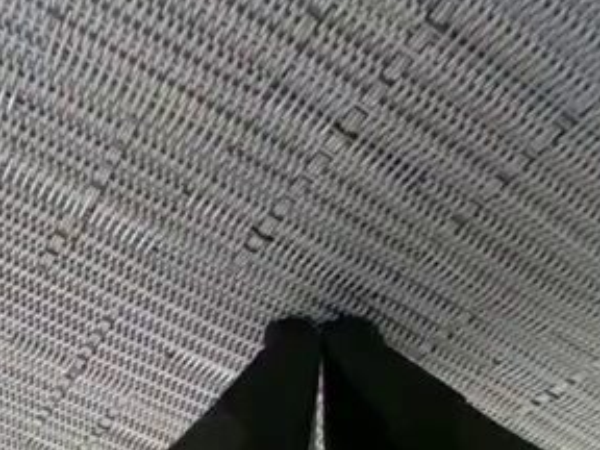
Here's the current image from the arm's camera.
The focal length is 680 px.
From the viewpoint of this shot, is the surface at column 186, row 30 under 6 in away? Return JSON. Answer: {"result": true}
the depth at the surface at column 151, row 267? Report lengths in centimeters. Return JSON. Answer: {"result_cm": 9.7}
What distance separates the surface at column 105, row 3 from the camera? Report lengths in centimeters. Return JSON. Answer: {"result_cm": 7.4}
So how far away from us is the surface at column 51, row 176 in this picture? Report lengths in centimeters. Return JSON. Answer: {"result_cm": 8.8}
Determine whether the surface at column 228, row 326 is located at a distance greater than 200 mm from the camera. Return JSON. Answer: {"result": false}
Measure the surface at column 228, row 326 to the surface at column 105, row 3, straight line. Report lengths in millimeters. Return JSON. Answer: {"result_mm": 51}
